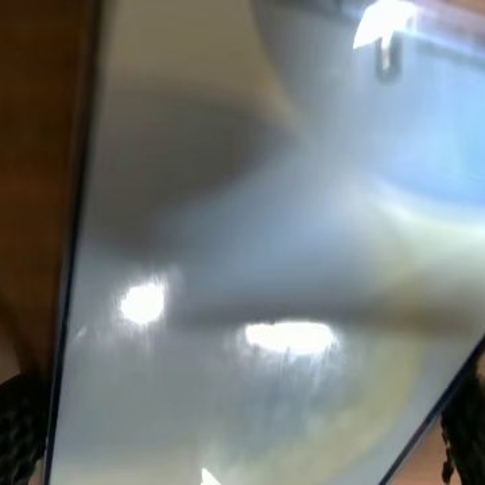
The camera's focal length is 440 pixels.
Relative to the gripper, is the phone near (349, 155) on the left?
no
